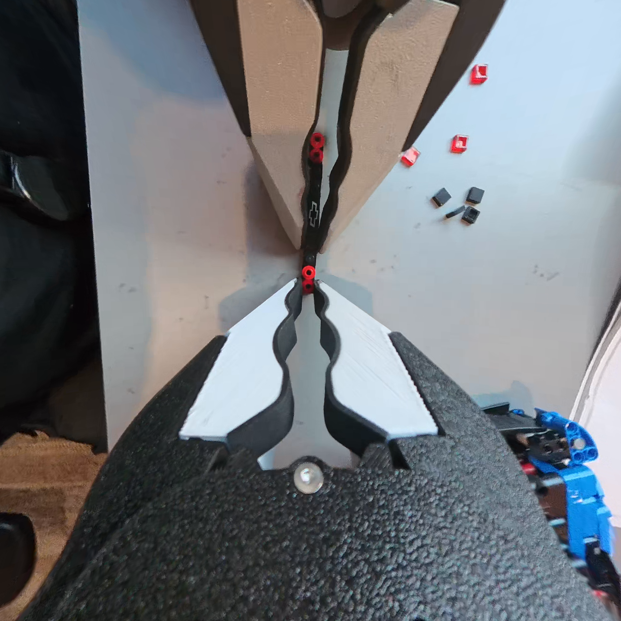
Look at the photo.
How far back from the lens is the strip seen at (314,215)? A rough figure will do. Approximately 15 cm.
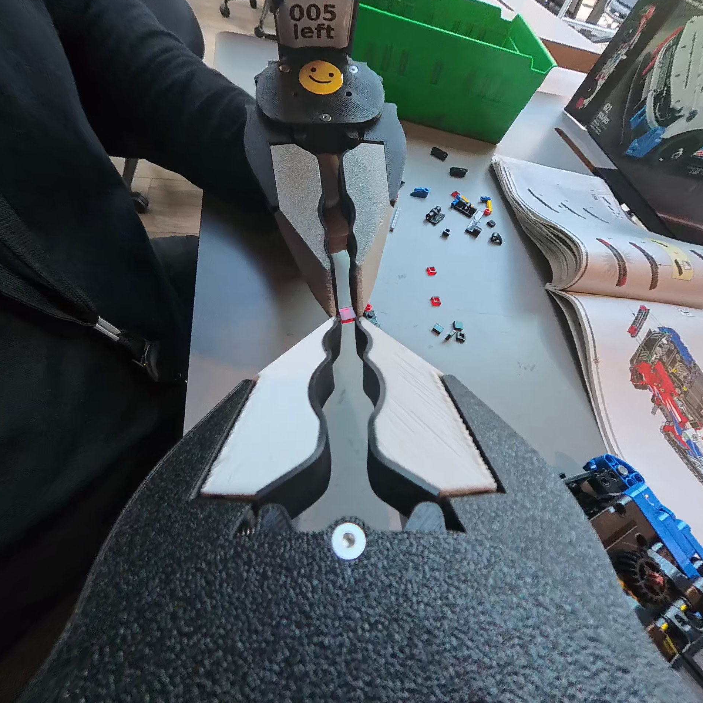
How far back from the lens is point (271,299)? A rough figure will do. Approximately 25 cm.
